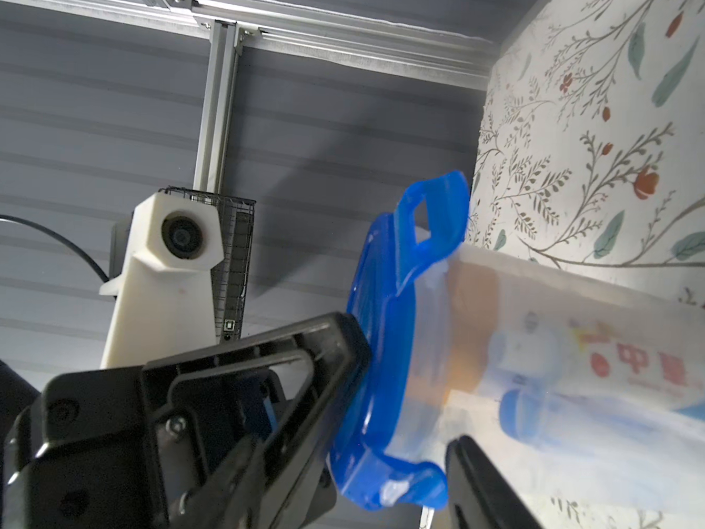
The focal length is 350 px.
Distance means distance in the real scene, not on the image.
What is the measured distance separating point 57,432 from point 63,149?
23.16 inches

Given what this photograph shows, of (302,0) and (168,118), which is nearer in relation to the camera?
(302,0)

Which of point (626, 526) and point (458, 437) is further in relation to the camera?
point (626, 526)

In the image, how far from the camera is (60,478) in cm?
10.1

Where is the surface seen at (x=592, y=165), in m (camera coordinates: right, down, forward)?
(0.161, -0.062, 0.231)

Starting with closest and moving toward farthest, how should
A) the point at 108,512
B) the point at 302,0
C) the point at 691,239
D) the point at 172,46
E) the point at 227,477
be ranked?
the point at 227,477
the point at 108,512
the point at 691,239
the point at 302,0
the point at 172,46

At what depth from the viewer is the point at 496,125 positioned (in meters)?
0.406

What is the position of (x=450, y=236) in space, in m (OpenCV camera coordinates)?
(0.024, -0.007, 0.087)

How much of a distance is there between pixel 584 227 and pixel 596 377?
0.547ft

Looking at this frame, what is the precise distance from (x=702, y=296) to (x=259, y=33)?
559 mm

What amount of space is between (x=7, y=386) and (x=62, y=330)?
0.460 m

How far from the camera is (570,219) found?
248 mm

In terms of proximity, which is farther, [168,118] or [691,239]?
[168,118]

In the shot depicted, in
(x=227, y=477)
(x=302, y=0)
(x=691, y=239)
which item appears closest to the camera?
(x=227, y=477)

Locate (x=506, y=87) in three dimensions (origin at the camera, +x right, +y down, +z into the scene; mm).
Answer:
(175, -188, 389)

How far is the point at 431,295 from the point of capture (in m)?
0.094

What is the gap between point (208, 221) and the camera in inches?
6.73

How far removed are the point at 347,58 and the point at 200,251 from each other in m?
0.454

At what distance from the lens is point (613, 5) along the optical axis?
229 mm

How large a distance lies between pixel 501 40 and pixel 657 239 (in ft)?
1.341

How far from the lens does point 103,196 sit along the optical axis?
0.536 metres

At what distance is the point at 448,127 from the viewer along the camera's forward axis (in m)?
0.529

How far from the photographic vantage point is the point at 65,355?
0.543 meters
